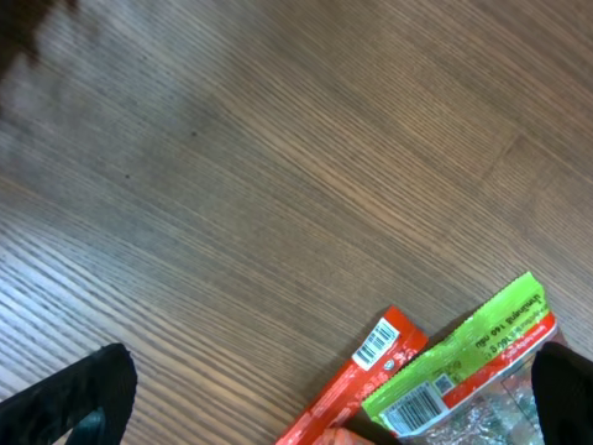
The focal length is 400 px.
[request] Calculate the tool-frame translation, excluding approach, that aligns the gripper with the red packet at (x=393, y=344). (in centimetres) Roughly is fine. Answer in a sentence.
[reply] In the gripper's own frame, pointing the fingers straight at the red packet at (x=393, y=344) calls for a shift of 4 cm to the right and 11 cm down.
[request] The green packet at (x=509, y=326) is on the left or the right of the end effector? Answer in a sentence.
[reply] Relative to my fingers, the green packet at (x=509, y=326) is on my right.
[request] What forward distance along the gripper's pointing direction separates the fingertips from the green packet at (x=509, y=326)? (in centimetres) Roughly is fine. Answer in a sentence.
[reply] Along the tool axis, the green packet at (x=509, y=326) sits beyond the tool tip by 14 cm.
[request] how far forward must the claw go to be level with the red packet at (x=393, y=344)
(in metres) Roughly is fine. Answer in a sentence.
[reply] The approach depth from the fingertips to the red packet at (x=393, y=344) is about 0.13 m.
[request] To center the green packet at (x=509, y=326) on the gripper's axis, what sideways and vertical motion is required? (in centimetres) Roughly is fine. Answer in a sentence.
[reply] To line the gripper up with the green packet at (x=509, y=326) in its own frame, it should move 12 cm to the right and 11 cm down.
